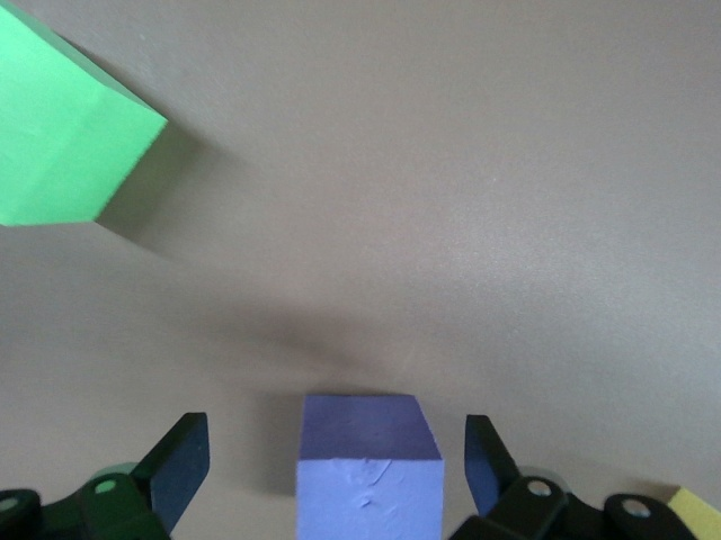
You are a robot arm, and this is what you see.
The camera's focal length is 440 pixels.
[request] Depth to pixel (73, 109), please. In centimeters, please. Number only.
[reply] 14.3
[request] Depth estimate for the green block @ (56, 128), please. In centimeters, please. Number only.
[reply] 14.4
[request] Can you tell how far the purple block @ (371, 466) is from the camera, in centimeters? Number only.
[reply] 17.0
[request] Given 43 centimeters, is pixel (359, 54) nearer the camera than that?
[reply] Yes.
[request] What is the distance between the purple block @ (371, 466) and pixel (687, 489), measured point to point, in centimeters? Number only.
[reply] 21.2
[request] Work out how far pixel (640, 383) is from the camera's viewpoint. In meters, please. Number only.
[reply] 0.242
